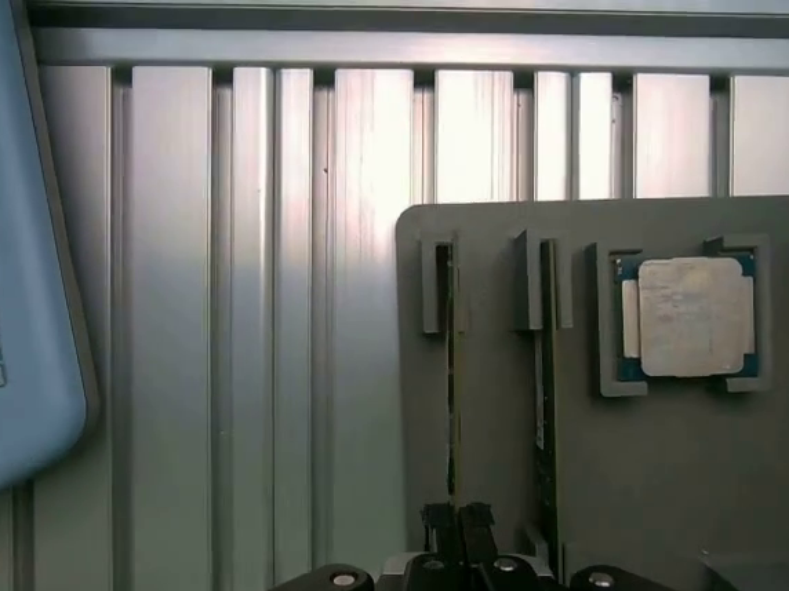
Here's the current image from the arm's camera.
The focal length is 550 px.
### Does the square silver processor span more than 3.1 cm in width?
yes

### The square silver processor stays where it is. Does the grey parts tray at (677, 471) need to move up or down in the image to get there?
up

